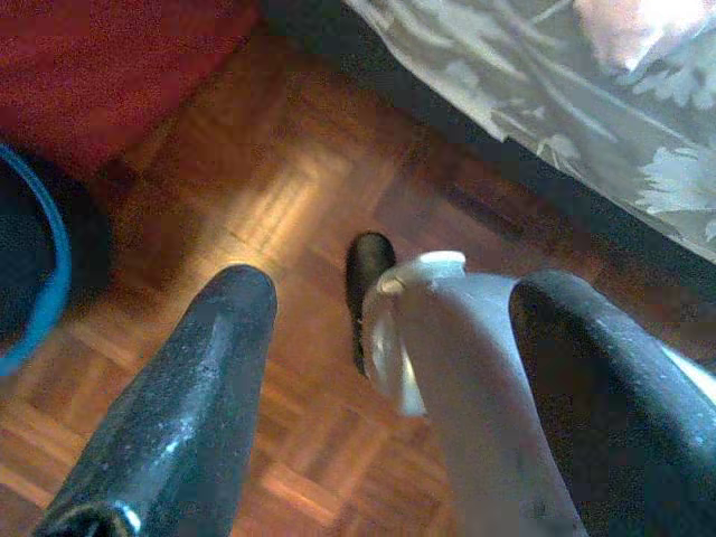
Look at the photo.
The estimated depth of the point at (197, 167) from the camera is 64.7 centimetres.
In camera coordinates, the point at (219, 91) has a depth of 63.6 centimetres.
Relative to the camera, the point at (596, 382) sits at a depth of 6.9 centimetres.
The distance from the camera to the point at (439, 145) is 63.7 centimetres.
